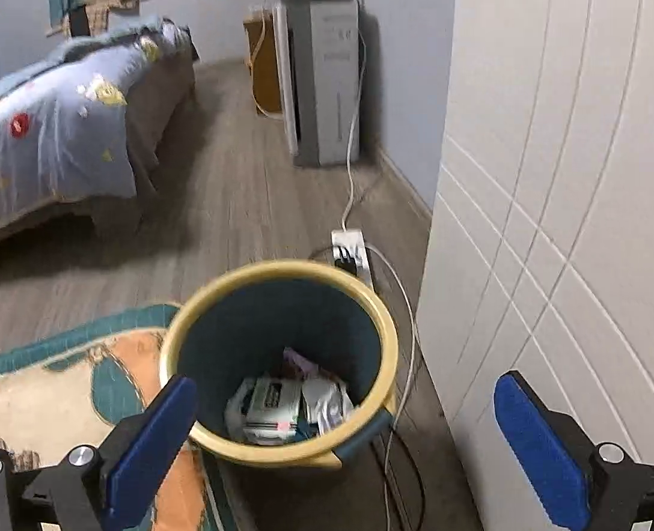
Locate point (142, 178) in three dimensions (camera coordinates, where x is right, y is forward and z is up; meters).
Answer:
(-0.539, 0.961, 0.256)

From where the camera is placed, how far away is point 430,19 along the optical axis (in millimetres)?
640

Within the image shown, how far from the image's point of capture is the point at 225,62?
2.888m

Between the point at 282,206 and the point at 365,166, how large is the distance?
13.82 inches

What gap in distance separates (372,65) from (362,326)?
0.960 meters

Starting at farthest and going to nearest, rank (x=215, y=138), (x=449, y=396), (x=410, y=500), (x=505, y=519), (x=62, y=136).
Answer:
1. (x=215, y=138)
2. (x=62, y=136)
3. (x=449, y=396)
4. (x=410, y=500)
5. (x=505, y=519)

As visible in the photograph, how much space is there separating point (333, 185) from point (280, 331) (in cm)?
72.0

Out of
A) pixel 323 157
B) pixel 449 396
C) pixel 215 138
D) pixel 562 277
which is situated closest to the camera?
pixel 562 277

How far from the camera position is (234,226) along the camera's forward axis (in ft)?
3.285

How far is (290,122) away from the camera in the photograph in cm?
113.9

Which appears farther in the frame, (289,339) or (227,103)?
(227,103)

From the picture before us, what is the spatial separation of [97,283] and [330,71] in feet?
3.014

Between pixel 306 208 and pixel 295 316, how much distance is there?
592 mm

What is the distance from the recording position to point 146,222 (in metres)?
1.055

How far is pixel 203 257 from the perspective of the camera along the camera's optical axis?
2.987 feet

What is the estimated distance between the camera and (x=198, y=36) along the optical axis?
2681 millimetres

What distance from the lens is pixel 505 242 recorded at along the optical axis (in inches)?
13.09

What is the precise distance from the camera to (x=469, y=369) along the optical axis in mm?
447

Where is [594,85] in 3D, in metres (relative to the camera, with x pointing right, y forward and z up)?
(0.175, 0.176, 0.122)

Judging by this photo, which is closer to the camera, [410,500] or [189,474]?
[189,474]

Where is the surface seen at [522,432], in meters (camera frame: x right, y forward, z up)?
(0.053, 0.083, -0.046)

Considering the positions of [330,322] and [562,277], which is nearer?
[562,277]

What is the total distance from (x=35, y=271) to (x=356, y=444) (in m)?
1.158
